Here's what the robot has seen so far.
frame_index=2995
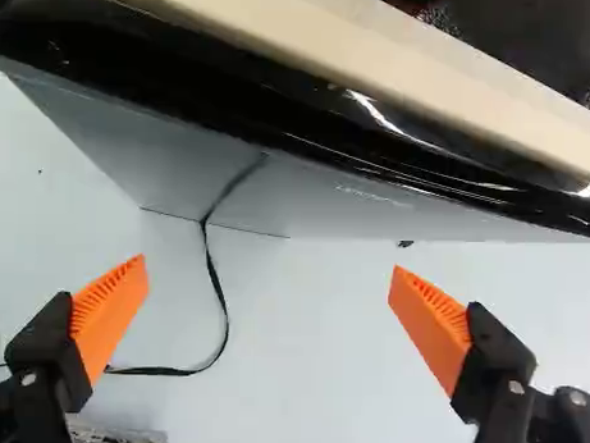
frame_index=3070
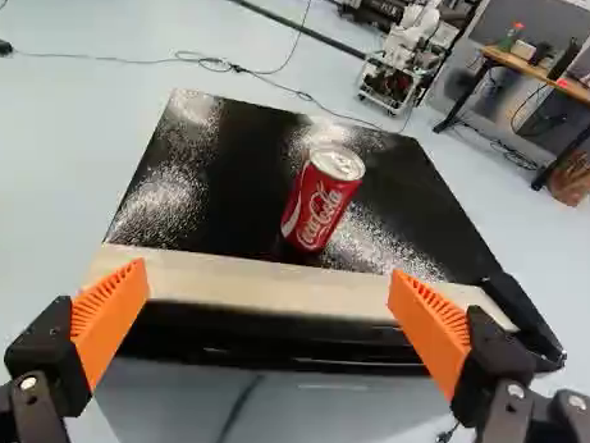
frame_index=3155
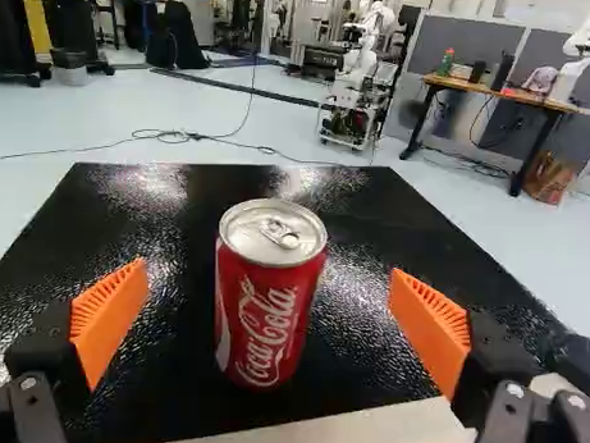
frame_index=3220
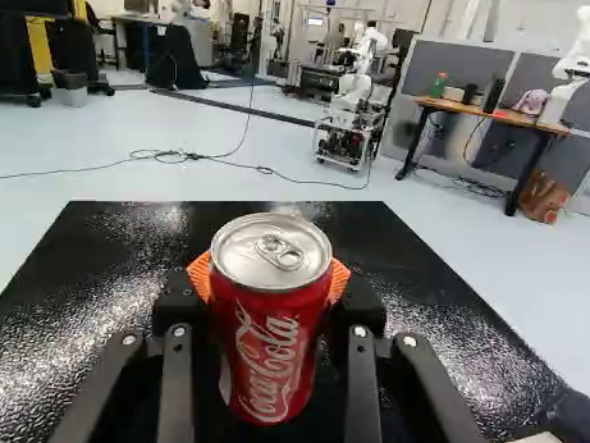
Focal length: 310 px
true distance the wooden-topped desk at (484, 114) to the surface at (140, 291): 2826 millimeters
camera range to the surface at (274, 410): 183 millimeters
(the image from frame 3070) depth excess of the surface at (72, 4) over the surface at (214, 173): 2157 millimeters
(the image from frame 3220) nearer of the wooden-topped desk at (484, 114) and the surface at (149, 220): The surface at (149, 220)
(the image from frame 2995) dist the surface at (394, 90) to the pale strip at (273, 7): 90 millimeters
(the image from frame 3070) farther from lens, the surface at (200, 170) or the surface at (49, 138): The surface at (49, 138)
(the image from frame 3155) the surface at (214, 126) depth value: 2871 millimeters
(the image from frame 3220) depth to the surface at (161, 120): 3361 millimeters
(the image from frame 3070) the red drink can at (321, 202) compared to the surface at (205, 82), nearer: The red drink can at (321, 202)
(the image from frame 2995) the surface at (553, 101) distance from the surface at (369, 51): 159 millimeters
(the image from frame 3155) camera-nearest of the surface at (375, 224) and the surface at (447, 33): The surface at (375, 224)
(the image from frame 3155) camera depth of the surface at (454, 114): 3058 millimeters
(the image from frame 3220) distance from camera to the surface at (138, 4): 5324 millimeters
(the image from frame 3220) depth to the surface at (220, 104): 4467 millimeters
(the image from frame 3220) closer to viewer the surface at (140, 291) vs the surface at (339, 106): The surface at (140, 291)
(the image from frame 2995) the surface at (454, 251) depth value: 1292 millimeters
